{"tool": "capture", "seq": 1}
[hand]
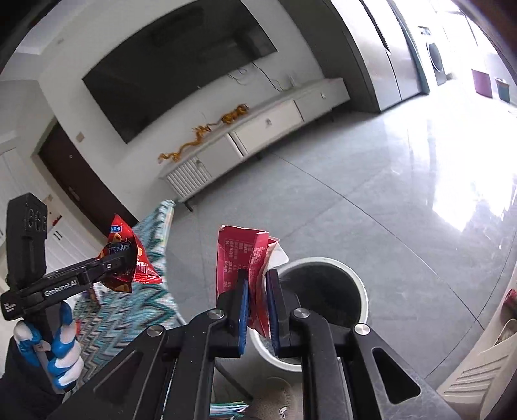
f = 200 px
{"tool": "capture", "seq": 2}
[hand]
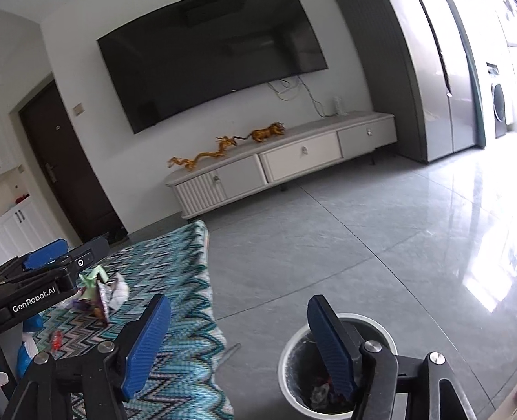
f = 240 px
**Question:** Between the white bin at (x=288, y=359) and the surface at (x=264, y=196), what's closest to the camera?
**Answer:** The white bin at (x=288, y=359) is nearer the lens.

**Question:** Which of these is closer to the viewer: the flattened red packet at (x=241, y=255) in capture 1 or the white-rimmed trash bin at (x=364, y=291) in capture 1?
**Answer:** I'd say the flattened red packet.

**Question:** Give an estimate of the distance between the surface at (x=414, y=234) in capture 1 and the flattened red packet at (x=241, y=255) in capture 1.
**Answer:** About 75.5 centimetres, straight-line.

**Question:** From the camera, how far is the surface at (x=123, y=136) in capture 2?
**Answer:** Roughly 157.8 centimetres.

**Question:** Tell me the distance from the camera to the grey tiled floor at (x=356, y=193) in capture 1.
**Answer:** Roughly 86.3 centimetres from the viewpoint.

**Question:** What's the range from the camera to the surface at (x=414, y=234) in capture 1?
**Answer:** Approximately 56.6 centimetres.

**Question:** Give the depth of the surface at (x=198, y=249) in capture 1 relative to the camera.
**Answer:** 119.0 centimetres.

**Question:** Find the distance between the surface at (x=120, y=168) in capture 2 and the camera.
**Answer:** Maybe 166.8 centimetres.

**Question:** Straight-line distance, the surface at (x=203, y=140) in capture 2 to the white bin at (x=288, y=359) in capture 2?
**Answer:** 160.7 centimetres or so.

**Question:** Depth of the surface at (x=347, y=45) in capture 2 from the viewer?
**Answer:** 164.5 centimetres, roughly.

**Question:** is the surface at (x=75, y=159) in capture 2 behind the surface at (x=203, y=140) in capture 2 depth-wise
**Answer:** yes

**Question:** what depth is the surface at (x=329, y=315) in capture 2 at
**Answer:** Approximately 10.0 centimetres.

